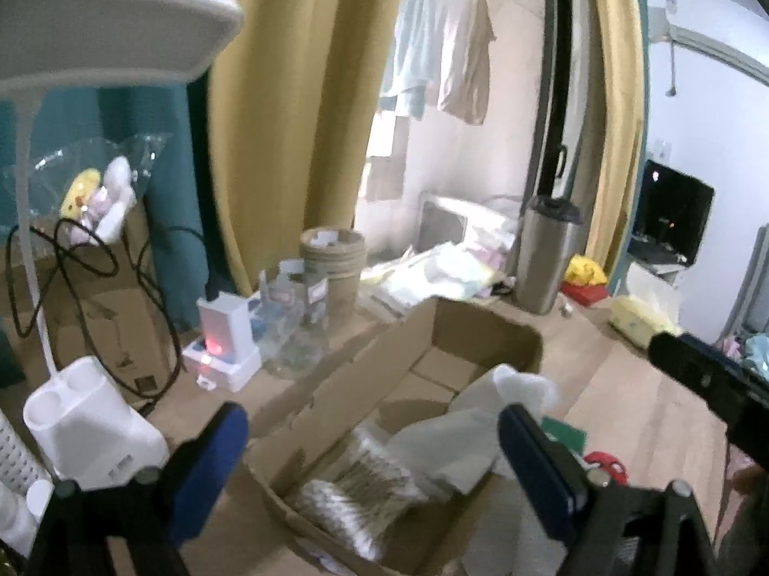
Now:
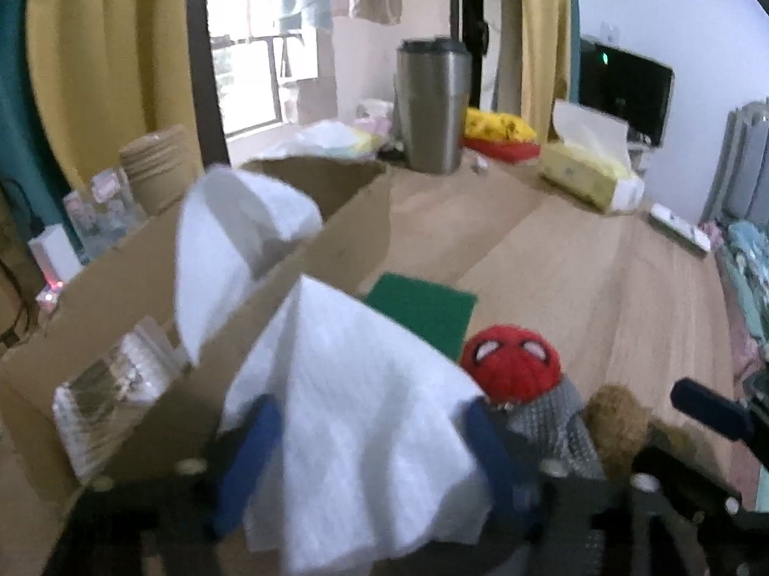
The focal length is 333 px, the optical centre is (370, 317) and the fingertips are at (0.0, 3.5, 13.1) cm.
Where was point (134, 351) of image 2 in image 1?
[385, 455]
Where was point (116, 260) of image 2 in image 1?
[350, 370]
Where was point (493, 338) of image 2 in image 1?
[597, 460]
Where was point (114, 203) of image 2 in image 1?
[321, 304]
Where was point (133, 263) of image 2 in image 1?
[359, 374]
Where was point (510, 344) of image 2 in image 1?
[606, 464]
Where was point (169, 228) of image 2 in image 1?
[390, 348]
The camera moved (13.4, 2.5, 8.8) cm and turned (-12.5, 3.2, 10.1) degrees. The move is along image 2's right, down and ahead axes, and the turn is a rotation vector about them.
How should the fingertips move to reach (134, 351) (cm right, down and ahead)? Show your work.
Same point in image 1: (385, 455)
Lens distortion: too large to triangulate
Depth ≈ 14.0 cm
Right of the camera ≈ -12.2 cm
Down from the camera ≈ 1.7 cm
From the fingertips = (right, down, depth) − fingertips = (-12.2, 1.7, 14.0) − (0.0, 3.5, 13.1) = (-12.2, -1.8, 0.9) cm
Between the fingers? no
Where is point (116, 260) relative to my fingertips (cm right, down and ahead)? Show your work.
Same point in image 1: (350, 370)
Lens distortion: too large to triangulate
Depth ≈ 16.0 cm
Right of the camera ≈ -15.8 cm
Down from the camera ≈ -3.6 cm
From the fingertips = (right, down, depth) − fingertips = (-15.8, -3.6, 16.0) − (0.0, 3.5, 13.1) = (-15.8, -7.1, 2.9) cm
Between the fingers? no
